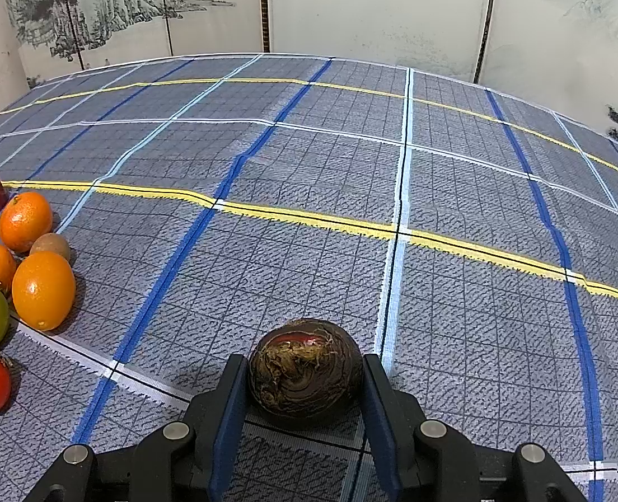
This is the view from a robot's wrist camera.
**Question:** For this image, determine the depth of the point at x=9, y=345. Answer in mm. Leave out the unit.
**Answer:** 123

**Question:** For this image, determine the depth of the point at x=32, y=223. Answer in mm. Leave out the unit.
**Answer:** 159

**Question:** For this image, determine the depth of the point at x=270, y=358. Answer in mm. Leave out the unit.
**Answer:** 103

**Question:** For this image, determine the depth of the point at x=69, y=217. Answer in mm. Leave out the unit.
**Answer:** 190

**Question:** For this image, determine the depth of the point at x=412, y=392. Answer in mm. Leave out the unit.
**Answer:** 118

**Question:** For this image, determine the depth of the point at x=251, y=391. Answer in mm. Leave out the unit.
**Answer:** 106

